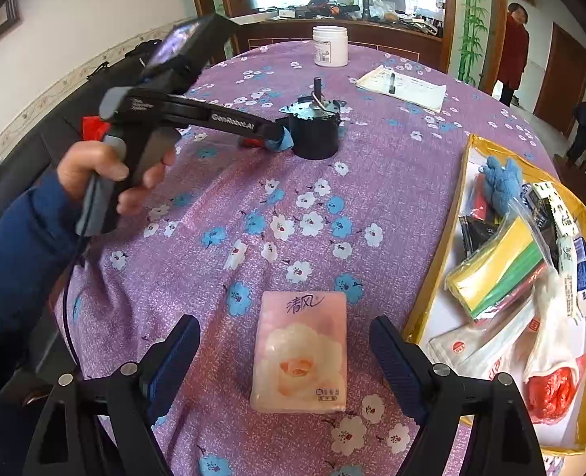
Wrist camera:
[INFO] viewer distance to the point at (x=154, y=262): 20.4 centimeters
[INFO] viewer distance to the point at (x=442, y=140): 29.5 centimeters
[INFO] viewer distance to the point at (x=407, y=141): 29.1 centimeters
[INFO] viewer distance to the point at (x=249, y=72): 51.4 centimeters
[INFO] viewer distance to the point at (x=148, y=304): 17.9 centimeters
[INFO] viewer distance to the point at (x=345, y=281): 18.4 centimeters
